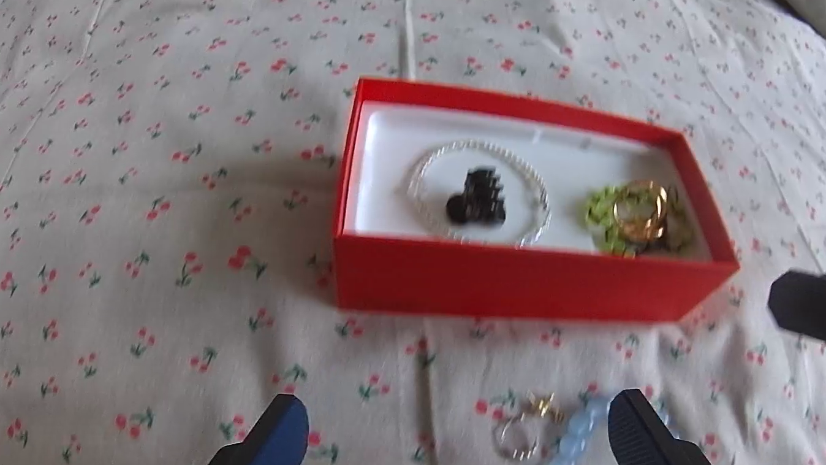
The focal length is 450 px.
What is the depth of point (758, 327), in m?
0.226
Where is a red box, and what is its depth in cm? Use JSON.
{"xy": [522, 285], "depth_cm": 18.0}
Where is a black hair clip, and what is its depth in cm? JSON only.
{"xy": [475, 202], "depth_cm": 17.8}
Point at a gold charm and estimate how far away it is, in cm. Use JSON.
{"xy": [522, 433], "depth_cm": 18.1}
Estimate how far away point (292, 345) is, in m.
0.178
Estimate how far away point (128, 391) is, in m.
0.150
